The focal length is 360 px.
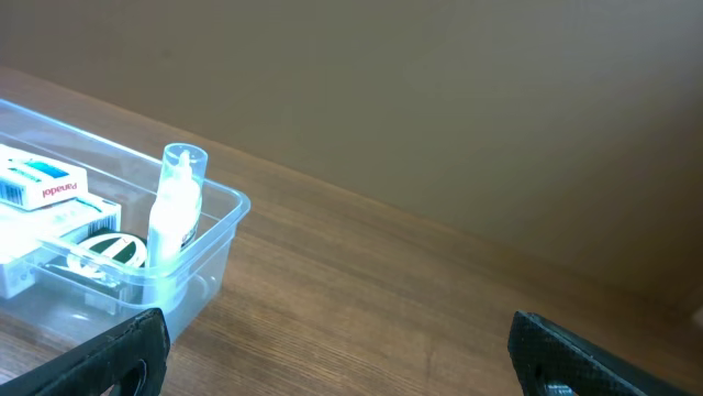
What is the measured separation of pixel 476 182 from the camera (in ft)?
1.934

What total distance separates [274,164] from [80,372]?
1.944 feet

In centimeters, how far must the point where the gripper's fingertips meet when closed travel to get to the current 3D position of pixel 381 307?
31.3

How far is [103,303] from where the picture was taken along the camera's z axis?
27.6 centimetres

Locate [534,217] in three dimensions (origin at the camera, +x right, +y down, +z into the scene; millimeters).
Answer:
(313, 34, 595)

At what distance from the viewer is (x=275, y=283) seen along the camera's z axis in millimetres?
376

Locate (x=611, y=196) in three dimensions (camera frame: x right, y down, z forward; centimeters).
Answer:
(41.5, -0.1, 55.7)

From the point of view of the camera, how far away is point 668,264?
58.2 cm

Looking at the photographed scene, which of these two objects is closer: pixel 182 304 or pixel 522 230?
pixel 182 304

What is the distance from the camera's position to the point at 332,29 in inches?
21.14

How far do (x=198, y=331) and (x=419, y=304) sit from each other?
241mm

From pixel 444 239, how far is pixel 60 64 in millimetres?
756

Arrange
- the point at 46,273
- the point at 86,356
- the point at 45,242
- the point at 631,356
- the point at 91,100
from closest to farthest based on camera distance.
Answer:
the point at 86,356 < the point at 45,242 < the point at 46,273 < the point at 631,356 < the point at 91,100

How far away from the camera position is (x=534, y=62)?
1.649 ft

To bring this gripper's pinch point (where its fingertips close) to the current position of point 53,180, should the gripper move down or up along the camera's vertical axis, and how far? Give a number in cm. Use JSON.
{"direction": "up", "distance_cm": 4.8}

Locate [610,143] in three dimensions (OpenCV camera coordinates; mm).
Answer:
(391, -79, 526)

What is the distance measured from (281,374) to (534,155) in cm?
48.4

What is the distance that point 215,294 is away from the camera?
337mm

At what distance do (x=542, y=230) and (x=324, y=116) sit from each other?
16.33 inches

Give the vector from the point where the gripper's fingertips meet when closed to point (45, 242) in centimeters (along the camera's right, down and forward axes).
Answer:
(-18.3, -0.7, 11.9)

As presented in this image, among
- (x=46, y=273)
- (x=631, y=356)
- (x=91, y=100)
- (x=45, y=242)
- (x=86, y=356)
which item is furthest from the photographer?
(x=91, y=100)

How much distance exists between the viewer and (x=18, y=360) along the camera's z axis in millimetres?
238

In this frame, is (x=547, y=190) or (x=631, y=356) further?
(x=547, y=190)

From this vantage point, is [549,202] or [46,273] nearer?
[46,273]

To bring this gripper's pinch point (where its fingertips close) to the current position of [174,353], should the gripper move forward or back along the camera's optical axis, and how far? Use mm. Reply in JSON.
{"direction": "forward", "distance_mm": 179}

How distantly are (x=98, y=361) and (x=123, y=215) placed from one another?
33.2 cm

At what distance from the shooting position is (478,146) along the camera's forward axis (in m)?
0.565
